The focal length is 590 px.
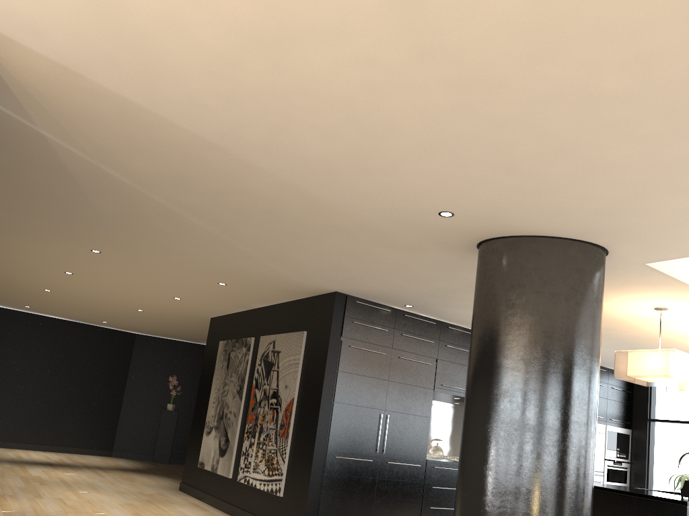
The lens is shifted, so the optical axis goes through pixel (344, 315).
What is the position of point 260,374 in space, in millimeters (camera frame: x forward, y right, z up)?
(7627, -1084, -768)

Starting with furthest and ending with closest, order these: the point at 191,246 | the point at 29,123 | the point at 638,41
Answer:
1. the point at 191,246
2. the point at 29,123
3. the point at 638,41

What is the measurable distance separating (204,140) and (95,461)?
1001 cm

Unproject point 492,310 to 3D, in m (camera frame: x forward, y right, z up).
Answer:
(4.14, 1.03, 0.03)

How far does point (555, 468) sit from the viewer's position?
12.4 ft

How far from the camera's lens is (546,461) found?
3.80 metres

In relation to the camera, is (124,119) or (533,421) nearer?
(124,119)

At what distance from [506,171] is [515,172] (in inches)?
1.7

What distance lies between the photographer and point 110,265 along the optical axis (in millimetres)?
6840

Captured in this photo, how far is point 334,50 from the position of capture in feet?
7.81

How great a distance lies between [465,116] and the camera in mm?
2736

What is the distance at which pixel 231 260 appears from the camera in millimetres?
5870

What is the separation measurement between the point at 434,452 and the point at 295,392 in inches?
95.0

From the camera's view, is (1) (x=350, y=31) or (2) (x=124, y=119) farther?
(2) (x=124, y=119)

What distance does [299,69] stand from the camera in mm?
2544

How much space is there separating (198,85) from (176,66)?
149mm

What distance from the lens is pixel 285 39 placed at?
7.73ft

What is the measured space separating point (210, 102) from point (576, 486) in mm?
3159

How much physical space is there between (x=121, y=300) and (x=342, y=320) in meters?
4.30

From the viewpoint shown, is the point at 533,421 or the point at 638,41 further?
the point at 533,421

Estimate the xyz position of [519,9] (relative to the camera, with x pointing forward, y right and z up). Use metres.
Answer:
(2.03, 0.60, 1.04)

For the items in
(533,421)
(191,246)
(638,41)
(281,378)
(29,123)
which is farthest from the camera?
(281,378)

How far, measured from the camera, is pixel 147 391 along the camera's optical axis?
13.3m
